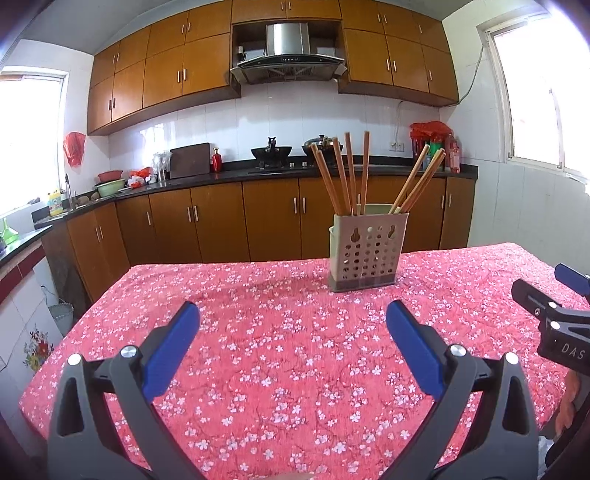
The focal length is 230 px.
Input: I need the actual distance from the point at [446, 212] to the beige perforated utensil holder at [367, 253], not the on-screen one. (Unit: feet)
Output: It's about 5.3 ft.
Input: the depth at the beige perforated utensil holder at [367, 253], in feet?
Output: Approximately 1.2 ft.
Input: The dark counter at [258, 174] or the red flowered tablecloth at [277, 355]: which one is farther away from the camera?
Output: The dark counter is further.
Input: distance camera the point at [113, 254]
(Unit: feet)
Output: Its depth is about 4.6 ft.
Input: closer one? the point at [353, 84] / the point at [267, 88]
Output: The point at [353, 84], by the look of it.
